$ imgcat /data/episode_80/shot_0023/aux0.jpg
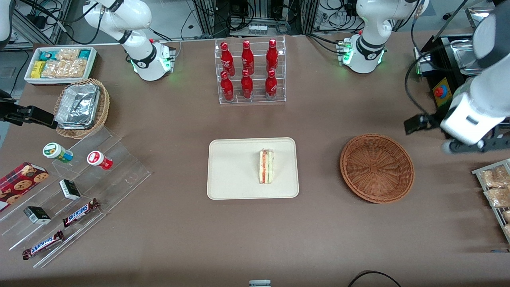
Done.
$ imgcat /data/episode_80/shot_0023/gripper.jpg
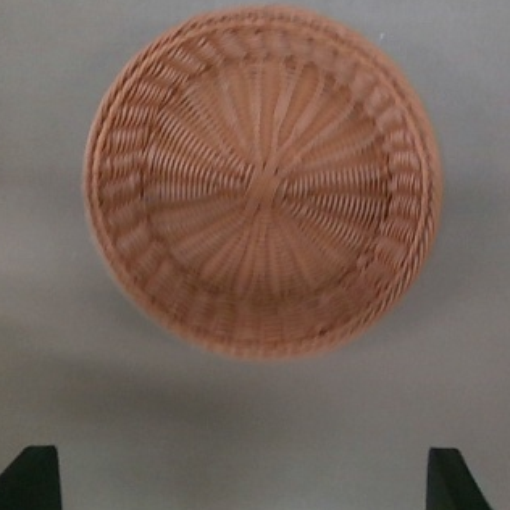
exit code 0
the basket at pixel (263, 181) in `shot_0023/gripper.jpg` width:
291 mm.
